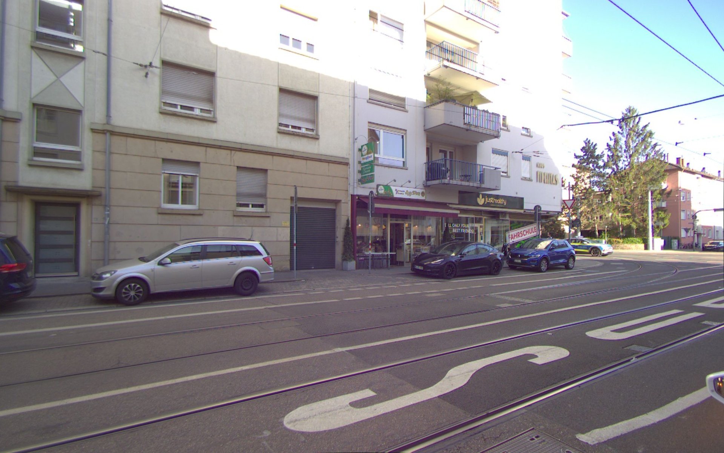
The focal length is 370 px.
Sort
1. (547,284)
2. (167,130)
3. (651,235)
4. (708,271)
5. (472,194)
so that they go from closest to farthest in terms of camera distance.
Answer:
(547,284) → (167,130) → (708,271) → (472,194) → (651,235)

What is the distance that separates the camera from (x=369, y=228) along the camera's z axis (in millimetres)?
18234

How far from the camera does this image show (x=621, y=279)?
502 inches

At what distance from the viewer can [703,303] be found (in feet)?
27.0

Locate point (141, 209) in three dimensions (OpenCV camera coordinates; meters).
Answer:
(-7.37, -0.62, 12.26)

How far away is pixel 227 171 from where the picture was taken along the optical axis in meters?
13.8

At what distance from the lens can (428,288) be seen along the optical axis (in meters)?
11.0

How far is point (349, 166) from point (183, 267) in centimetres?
906

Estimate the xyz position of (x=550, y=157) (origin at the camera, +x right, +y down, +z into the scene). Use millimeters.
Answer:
(12914, -4738, 25785)

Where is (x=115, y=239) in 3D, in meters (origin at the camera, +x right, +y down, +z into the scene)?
(-7.96, 0.33, 11.84)

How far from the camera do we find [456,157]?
22177 millimetres

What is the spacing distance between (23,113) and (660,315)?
16.5 meters

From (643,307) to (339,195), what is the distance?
454 inches

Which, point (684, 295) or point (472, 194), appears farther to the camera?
point (472, 194)

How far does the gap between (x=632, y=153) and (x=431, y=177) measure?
159 feet

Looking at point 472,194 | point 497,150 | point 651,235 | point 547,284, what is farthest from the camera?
point 651,235

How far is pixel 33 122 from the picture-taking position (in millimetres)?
13108

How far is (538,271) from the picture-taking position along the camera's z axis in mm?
16506

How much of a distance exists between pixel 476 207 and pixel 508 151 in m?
4.41

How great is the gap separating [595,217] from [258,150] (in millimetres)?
69093

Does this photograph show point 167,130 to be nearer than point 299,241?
Yes

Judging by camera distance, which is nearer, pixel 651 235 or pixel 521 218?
pixel 521 218

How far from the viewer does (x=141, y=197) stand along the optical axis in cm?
1223
